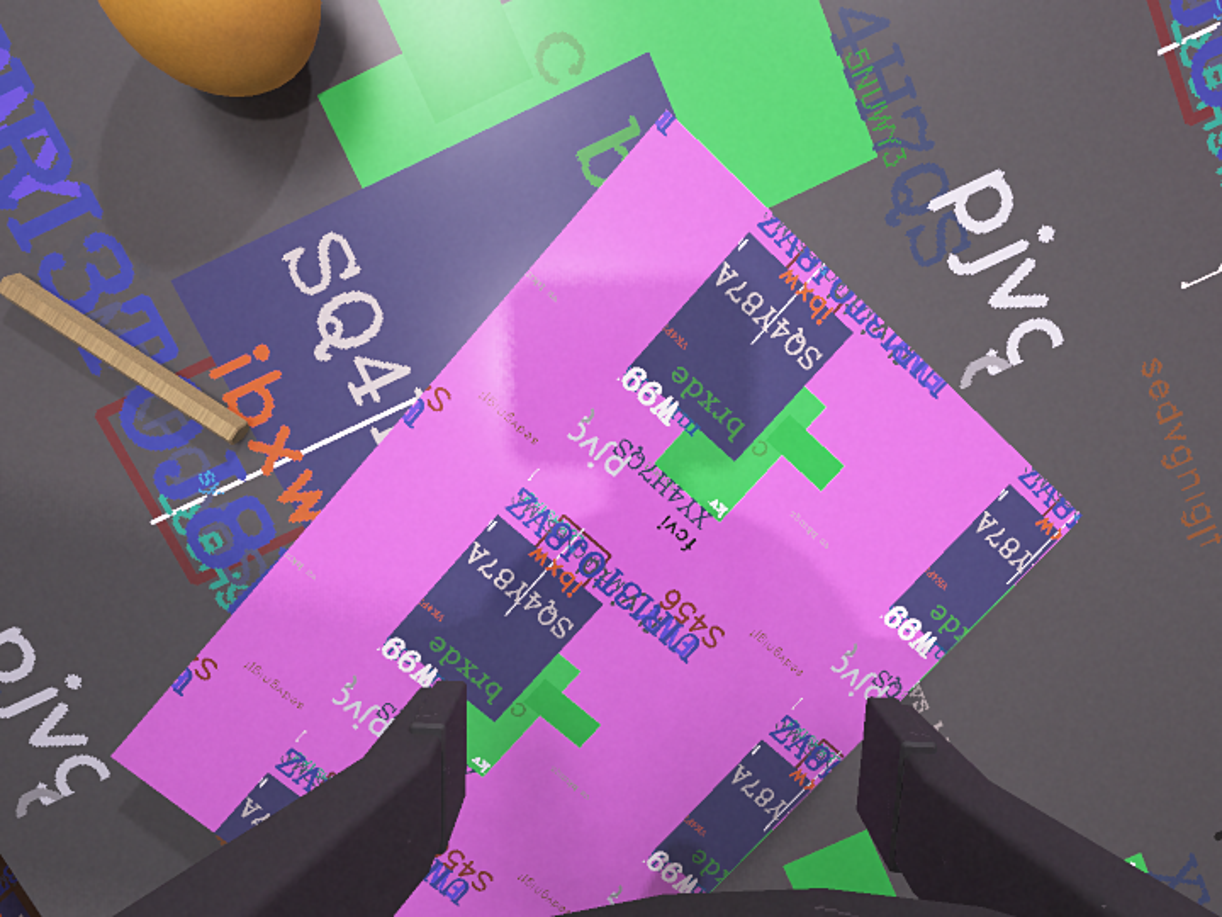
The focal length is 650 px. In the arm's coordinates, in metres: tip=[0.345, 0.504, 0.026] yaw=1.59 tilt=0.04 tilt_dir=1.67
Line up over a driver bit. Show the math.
Driver bit: pixel (123, 357)
Where the gripper would land: (643, 639)
Offset right in the image ≈ -0.131 m
Offset up in the image ≈ 0.062 m
Image right, in the arm's axes = (cos(yaw), sin(yaw)) = (cos(1.59), sin(1.59)) = (-0.019, 1.000)
Image up, in the arm's axes = (-sin(yaw), cos(yaw)) = (-1.000, -0.019)
Move = offset right × image right + offset up × image up = -0.131 × (-0.019, 1.000) + 0.062 × (-1.000, -0.019) = (-0.060, -0.132) m
Target = tip + move = (0.345, 0.504) + (-0.060, -0.132) = (0.285, 0.372) m
Distance to move = √((-0.060)² + (-0.132)²) = 0.145 m
Lined up already (within 0.02 m)? 0.145 ≥ 0.02, so no
